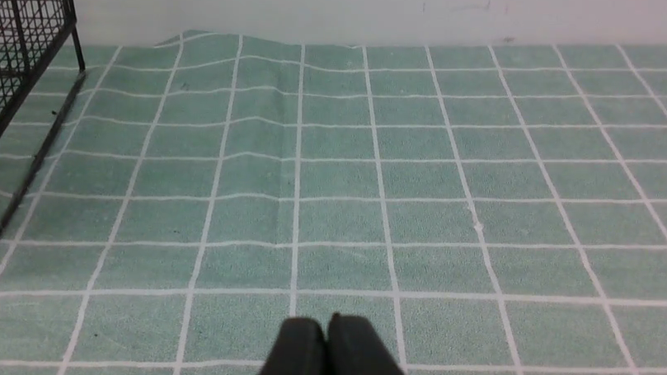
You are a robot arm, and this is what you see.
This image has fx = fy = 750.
> Estimate the camera's range to pixel (317, 93). Give it in inches. Leave out the unit.
20.3
> At what distance from the camera does pixel (33, 269) appear in inches? Leave out the unit.
14.3
> So how far is pixel (233, 228) from pixel (199, 200) in inches? Leave out the unit.
1.3
> Verify: pixel (356, 263) has smaller depth from the camera than pixel (559, 133). Return a boolean.
true
> Camera-to-pixel (517, 46) range in inches? Leave out the unit.
23.0
> Camera-to-pixel (233, 228) range in inches? Leave out the unit.
15.5
> Along the viewing direction, how far away is pixel (199, 200) in inches? Leave out the unit.
16.2
